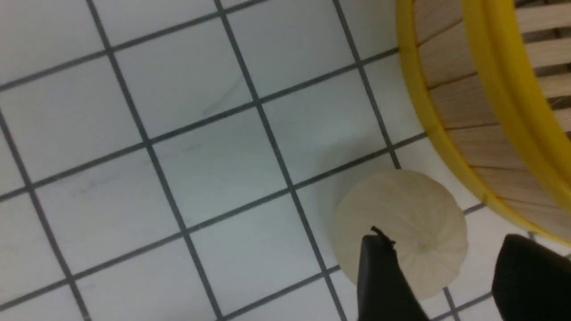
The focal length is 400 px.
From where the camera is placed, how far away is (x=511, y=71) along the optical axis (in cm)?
12.0

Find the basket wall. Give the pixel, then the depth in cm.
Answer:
(450, 107), 15.7 cm

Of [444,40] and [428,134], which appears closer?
[444,40]

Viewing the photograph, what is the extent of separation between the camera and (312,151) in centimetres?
17.5

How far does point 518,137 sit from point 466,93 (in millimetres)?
24

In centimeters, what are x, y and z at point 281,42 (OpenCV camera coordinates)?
(-0.3, -5.3, 17.4)

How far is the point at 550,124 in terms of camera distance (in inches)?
4.74

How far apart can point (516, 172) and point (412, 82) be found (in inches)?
2.21

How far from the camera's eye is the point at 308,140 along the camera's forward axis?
175 mm

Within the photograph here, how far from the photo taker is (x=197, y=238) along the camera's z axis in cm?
16.8

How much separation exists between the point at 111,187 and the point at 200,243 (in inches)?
1.66

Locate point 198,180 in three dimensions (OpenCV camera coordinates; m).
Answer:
(-0.037, 0.006, 0.169)

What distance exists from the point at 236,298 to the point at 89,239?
0.211 ft

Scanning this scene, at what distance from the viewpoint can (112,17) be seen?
164 mm

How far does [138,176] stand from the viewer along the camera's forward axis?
0.542ft

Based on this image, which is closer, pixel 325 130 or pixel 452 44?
pixel 452 44

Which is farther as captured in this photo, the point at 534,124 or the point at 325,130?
the point at 325,130

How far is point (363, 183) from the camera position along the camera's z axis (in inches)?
6.64

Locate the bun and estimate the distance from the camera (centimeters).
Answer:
(415,210), 15.8 centimeters
